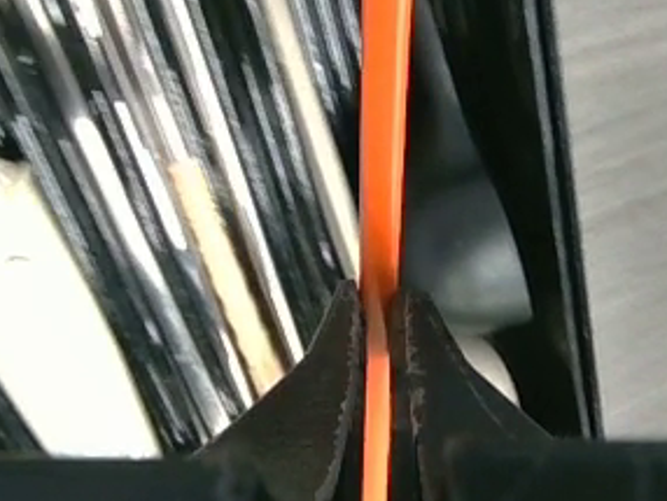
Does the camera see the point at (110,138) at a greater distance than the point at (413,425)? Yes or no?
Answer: Yes
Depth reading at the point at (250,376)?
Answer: 22.8cm
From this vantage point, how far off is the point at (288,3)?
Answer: 18.3cm
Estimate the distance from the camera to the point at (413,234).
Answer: 19.3cm
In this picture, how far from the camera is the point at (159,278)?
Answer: 20.7cm
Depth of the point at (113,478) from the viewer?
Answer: 3.6cm
